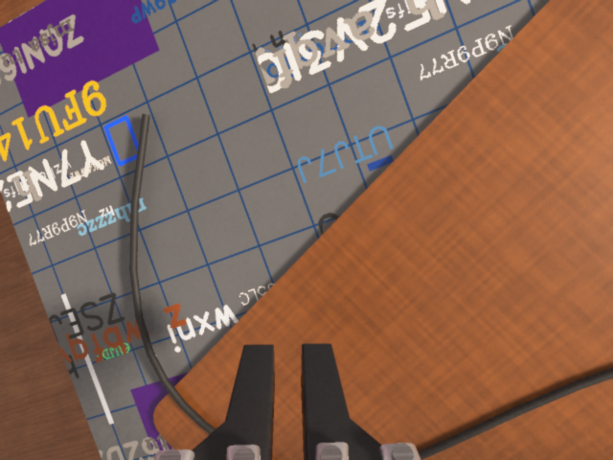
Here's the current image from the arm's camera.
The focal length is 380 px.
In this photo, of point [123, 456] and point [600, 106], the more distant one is point [123, 456].
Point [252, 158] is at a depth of 16.5 cm.
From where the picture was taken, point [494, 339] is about 15.0 cm away.
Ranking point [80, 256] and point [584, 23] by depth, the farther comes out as point [80, 256].
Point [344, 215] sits 15.7 cm from the camera.
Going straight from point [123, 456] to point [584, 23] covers 27.3 cm.
